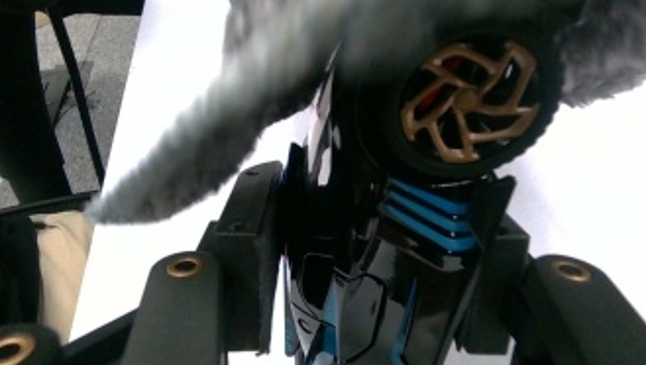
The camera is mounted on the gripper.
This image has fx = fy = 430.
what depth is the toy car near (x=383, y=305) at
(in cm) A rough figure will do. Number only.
8
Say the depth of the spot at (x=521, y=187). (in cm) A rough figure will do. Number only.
20
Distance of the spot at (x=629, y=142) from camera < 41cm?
Yes
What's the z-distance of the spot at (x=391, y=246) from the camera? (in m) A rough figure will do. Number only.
0.07
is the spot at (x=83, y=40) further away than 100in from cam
No
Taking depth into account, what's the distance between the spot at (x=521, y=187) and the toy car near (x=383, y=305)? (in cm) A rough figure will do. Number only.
15
